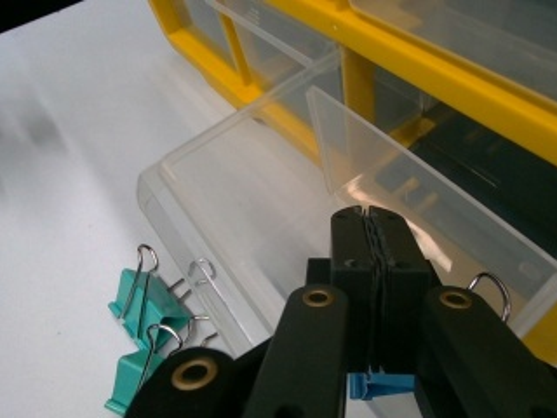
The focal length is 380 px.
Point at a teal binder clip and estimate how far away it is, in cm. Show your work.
Location: (147, 305)
Edges: (121, 274), (176, 328)
Apparent size = sqrt((176 - 121)^2 + (328 - 274)^2) = 77 px
Actual size: about 4.3 cm
Depth = focal length * actual size / apparent size = 380 * 4.3 / 77 = 21.2 cm
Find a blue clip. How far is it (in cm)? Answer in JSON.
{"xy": [371, 385], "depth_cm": 8.8}
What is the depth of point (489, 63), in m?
0.109
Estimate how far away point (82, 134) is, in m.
0.314
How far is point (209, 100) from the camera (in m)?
0.322
